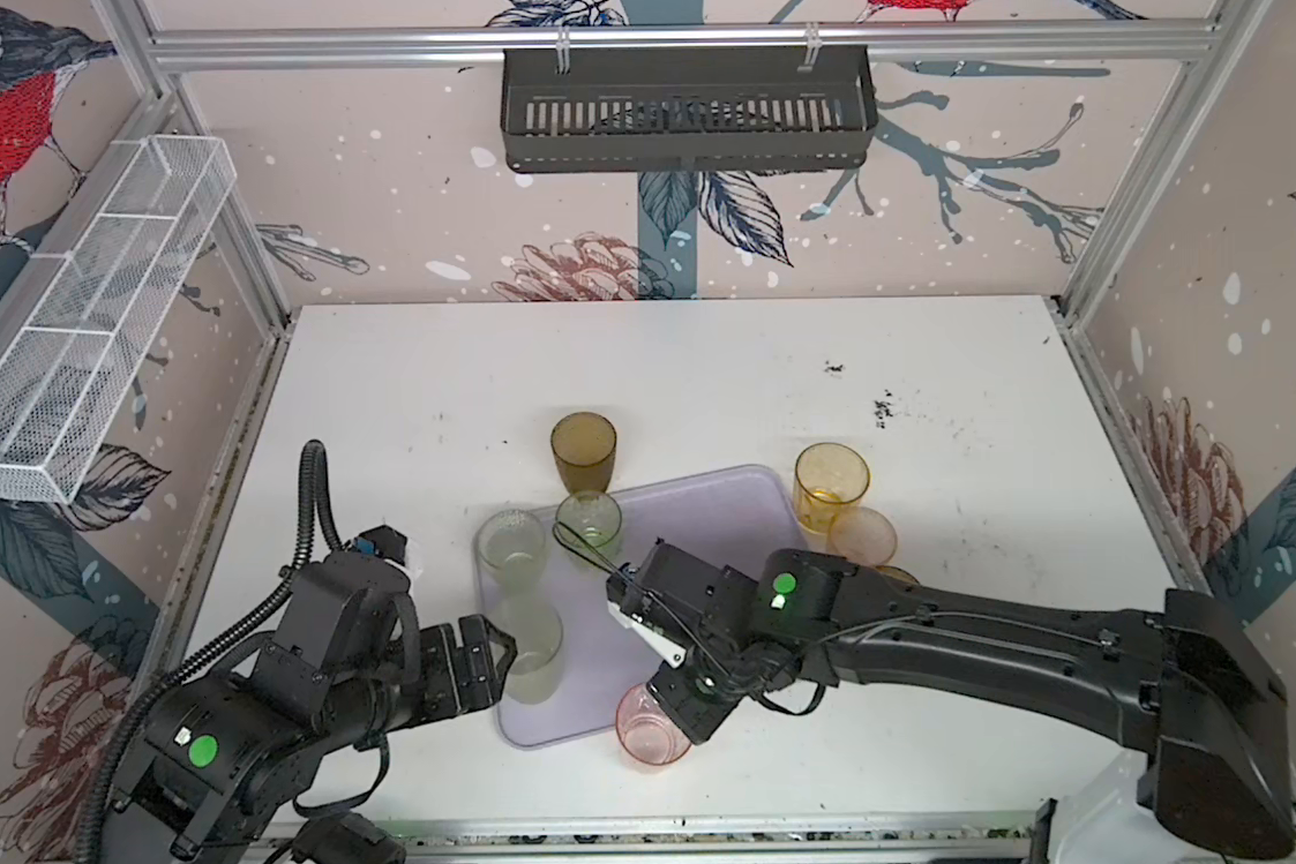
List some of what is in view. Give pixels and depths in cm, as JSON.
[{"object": "pale green textured glass", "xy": [515, 543], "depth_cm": 93.0}, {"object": "white wire mesh shelf", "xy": [52, 395], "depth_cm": 73.6}]
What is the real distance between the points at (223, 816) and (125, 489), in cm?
61.9
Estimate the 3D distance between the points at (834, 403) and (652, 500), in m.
0.294
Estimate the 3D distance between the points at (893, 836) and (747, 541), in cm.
33.0
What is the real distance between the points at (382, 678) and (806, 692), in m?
0.283
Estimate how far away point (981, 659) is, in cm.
48.4
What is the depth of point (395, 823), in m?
0.800
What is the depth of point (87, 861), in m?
0.423
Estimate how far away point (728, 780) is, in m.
0.825
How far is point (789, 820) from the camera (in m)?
0.810
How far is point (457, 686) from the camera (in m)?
0.594
